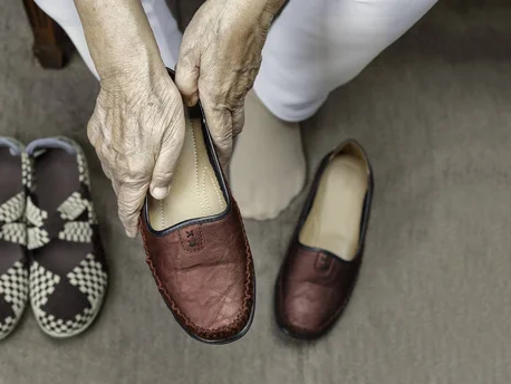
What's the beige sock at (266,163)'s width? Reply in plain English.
The estimated width of the beige sock at (266,163) is 89 mm.
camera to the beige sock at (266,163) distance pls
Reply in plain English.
Looking through the camera, the beige sock at (266,163) is about 1033 mm away.
